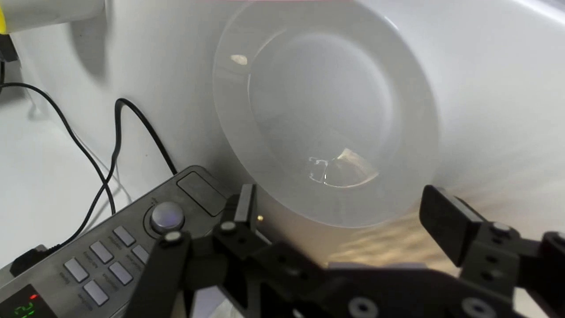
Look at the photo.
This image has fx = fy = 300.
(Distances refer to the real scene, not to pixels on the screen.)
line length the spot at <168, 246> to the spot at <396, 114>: 0.16 metres
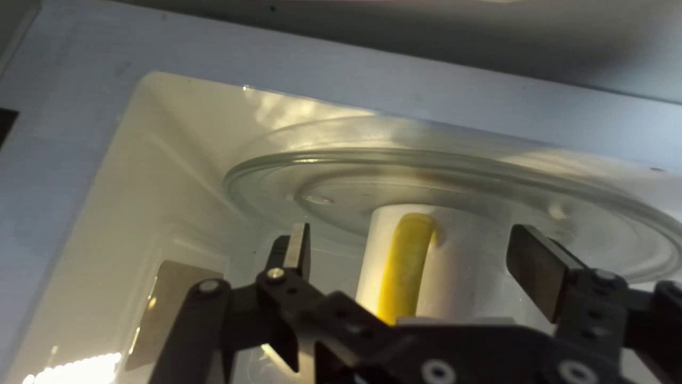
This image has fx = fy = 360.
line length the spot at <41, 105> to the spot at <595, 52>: 0.21 metres
